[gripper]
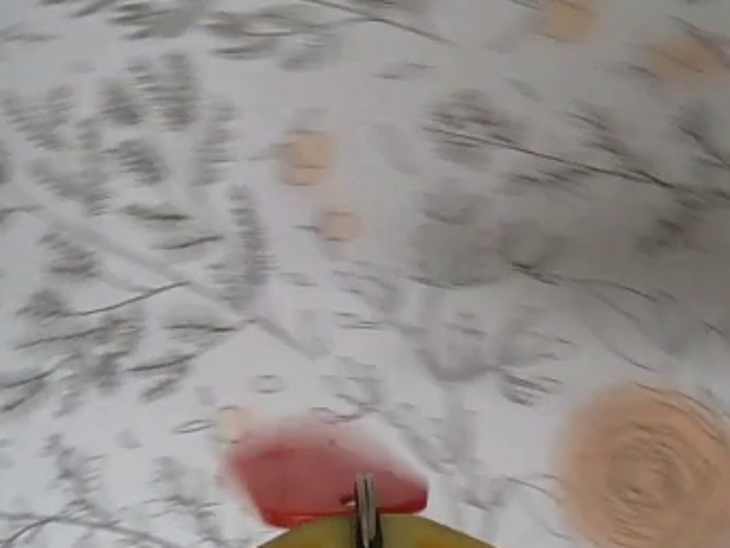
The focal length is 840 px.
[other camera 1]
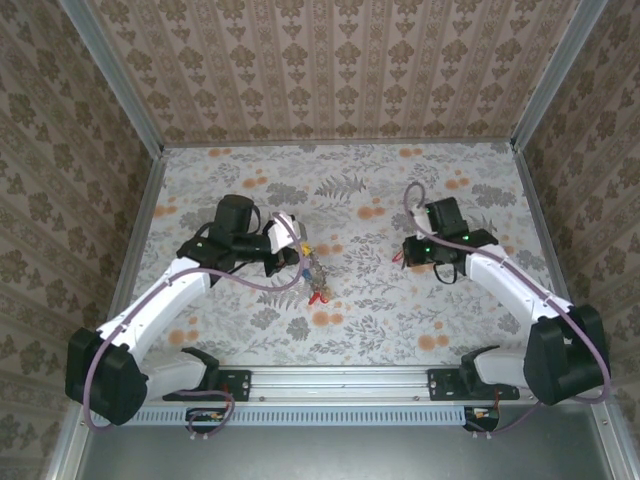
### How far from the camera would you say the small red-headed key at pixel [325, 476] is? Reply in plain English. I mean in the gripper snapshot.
The small red-headed key at pixel [325, 476] sits about 20 centimeters away.

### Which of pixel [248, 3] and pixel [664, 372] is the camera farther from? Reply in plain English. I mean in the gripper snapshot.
Probably pixel [248, 3].

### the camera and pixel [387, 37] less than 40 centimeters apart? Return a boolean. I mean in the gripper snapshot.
true

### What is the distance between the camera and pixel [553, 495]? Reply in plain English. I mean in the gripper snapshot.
About 18 centimeters from the camera.

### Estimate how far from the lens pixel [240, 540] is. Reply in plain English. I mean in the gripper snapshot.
About 20 centimeters.

